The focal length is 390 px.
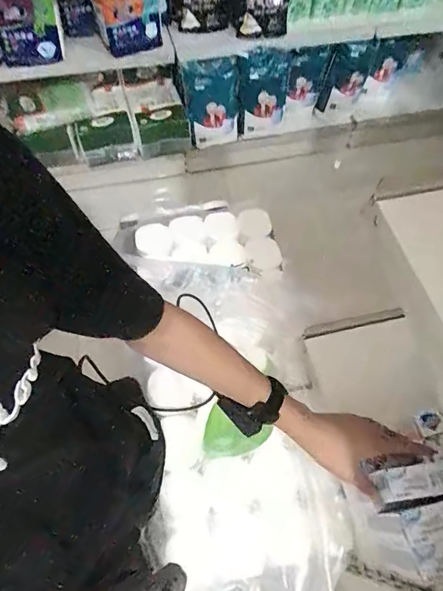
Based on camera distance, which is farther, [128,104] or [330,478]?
[128,104]

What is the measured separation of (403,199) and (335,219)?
320 millimetres

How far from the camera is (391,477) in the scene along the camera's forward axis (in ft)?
1.57

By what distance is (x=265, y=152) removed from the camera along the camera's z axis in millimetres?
1693

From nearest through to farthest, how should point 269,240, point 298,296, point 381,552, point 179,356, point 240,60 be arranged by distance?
point 179,356 < point 381,552 < point 298,296 < point 269,240 < point 240,60

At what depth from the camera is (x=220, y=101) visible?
60.15 inches

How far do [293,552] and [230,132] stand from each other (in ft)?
4.80

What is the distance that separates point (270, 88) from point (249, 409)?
1356 millimetres

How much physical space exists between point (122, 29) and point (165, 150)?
0.47m

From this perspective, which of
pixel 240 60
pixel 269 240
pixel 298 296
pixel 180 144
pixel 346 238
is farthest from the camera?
pixel 346 238

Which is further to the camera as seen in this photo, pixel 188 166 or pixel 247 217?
pixel 188 166

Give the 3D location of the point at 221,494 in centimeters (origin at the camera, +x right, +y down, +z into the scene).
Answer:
(0.0, 33.0, 64.7)

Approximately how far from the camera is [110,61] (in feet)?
4.68

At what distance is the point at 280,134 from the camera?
1670 mm

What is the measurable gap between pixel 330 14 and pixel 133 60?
756 mm

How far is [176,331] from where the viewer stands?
0.45 m

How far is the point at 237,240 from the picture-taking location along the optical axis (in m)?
0.85

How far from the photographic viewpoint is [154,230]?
33.47 inches

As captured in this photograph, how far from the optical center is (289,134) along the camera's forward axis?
5.576 feet

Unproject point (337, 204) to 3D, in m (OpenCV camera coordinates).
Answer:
(0.530, -0.416, 1.779)

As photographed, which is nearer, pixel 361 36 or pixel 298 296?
pixel 298 296

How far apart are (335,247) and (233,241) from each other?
3.810 ft

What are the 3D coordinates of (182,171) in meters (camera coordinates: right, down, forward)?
(-0.172, -0.541, 1.702)
